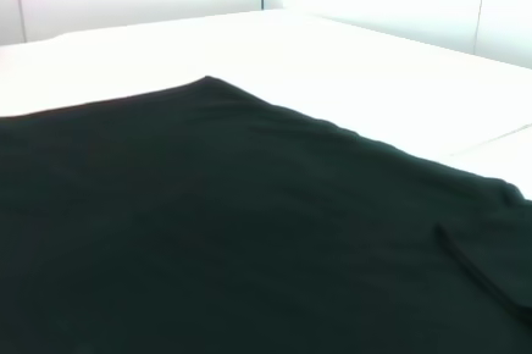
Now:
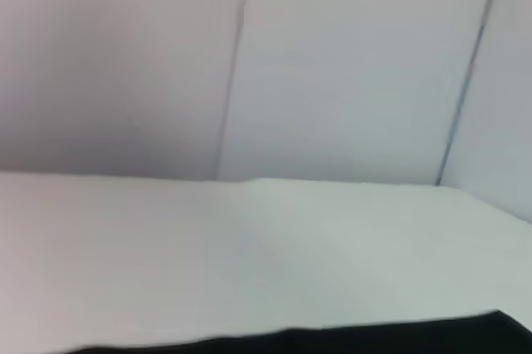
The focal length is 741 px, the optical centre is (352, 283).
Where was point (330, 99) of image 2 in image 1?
out of view
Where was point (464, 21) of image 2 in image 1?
out of view
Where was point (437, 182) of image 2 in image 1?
[264, 9]
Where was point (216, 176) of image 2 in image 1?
[27, 41]
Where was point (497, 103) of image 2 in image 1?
out of view
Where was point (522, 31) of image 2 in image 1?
out of view
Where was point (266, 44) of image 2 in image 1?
out of view
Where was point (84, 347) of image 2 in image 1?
out of view
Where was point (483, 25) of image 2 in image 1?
out of view
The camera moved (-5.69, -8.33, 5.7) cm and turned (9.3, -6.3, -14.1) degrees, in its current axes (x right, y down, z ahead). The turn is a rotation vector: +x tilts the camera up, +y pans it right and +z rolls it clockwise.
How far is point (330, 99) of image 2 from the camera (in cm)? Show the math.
Match in image 1: out of view, so can't triangulate
Depth: about 100.8 cm
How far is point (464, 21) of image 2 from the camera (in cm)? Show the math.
Match in image 1: out of view, so can't triangulate
Depth: about 109.0 cm
